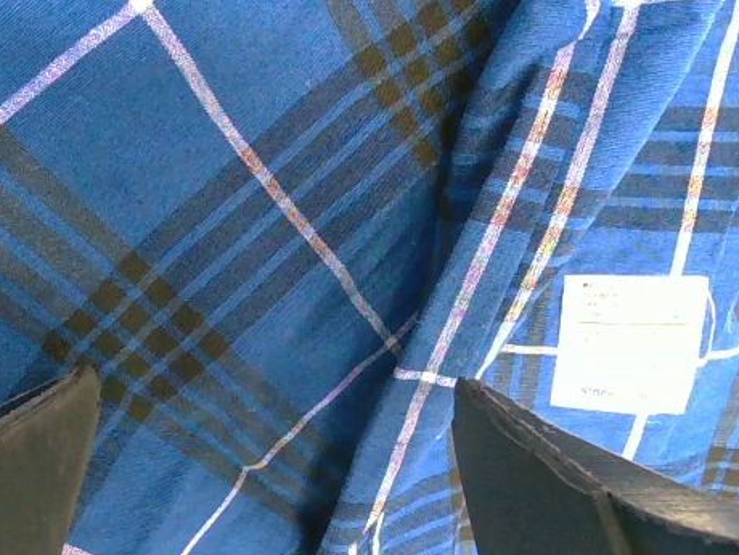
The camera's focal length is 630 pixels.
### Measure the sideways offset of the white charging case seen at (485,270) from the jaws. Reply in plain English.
This photo doesn't show any white charging case.

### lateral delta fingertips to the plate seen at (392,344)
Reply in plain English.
This image doesn't seem to have a plate in it.

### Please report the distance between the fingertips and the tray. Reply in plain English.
The camera can't see the tray from here.

